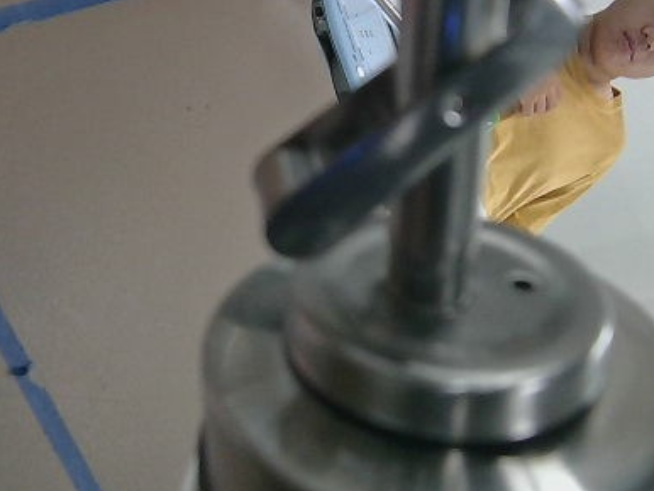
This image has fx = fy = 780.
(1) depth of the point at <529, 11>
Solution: about 12.7 centimetres
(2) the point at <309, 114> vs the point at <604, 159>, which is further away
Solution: the point at <604, 159>
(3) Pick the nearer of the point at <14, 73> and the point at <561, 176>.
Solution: the point at <14, 73>
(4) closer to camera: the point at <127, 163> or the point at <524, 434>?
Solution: the point at <524, 434>
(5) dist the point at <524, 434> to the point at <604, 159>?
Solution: about 150.8 centimetres
